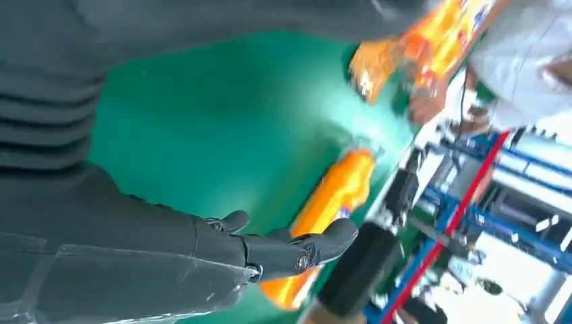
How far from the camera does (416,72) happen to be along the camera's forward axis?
448 mm

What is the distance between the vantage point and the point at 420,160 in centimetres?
81.8

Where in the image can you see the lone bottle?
(333, 203)

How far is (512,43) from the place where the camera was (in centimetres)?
66.0

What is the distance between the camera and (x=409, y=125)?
661 mm

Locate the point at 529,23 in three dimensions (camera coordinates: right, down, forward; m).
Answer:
(0.532, -0.309, 0.634)

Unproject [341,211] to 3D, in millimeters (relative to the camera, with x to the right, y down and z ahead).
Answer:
(83, 72, 439)

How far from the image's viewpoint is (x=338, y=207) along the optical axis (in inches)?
16.97

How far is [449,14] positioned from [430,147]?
47.6 centimetres

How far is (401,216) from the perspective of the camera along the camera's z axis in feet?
2.647

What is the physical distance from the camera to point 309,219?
0.426 m

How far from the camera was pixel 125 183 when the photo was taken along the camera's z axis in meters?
0.236
